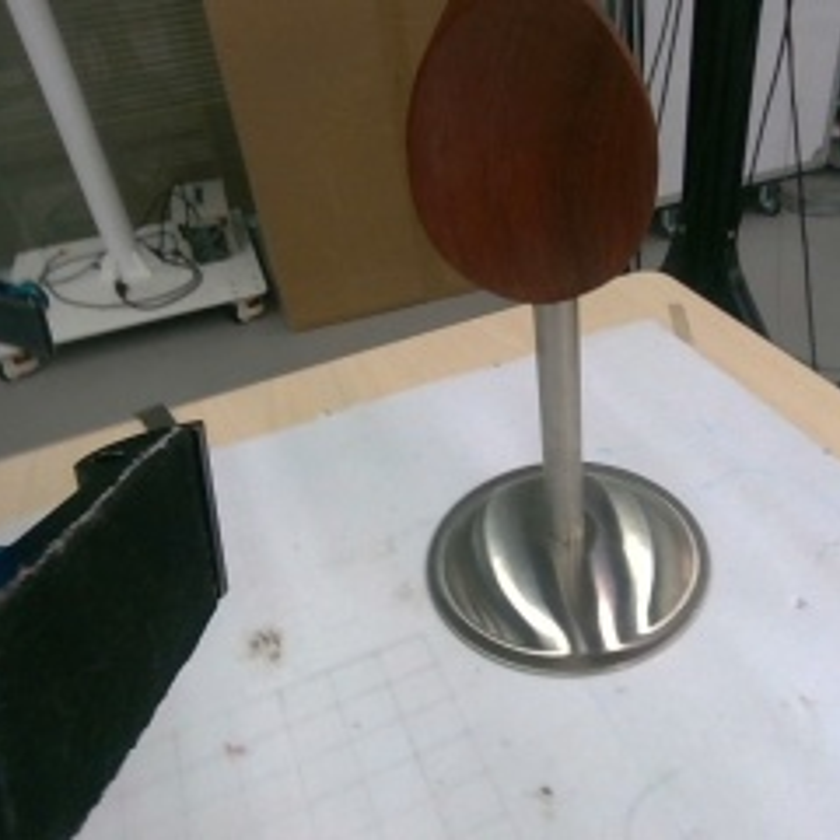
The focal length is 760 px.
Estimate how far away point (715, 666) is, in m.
0.346
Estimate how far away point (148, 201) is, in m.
2.360
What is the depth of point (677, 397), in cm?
51.6
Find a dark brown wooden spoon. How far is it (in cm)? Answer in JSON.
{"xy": [530, 110], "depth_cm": 20.5}
